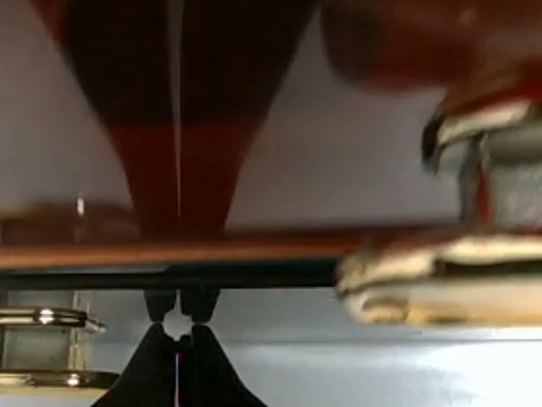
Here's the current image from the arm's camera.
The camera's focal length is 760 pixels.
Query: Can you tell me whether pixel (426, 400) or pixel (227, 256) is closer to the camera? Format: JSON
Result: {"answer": "pixel (227, 256)"}
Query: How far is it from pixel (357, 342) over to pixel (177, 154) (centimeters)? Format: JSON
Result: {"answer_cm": 11.9}
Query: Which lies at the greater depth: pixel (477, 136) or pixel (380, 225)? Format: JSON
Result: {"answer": "pixel (380, 225)"}
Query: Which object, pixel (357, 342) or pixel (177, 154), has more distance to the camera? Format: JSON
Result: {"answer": "pixel (357, 342)"}
